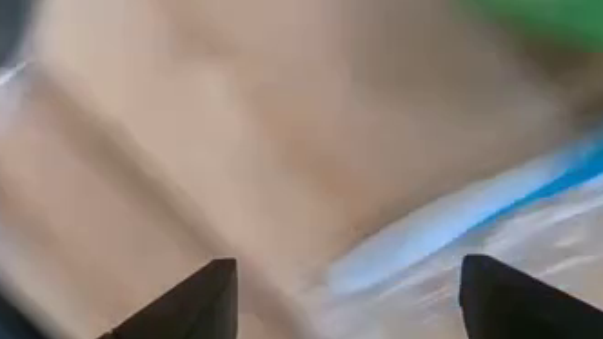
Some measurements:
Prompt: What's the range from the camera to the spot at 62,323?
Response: 8.3 in

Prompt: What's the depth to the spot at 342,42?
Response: 4.7 in

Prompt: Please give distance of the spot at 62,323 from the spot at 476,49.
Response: 6.9 in

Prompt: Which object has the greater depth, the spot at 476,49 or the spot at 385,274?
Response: The spot at 385,274

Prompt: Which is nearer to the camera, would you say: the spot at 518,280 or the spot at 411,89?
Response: The spot at 518,280

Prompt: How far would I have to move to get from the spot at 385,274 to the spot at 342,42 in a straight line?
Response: 2.3 in

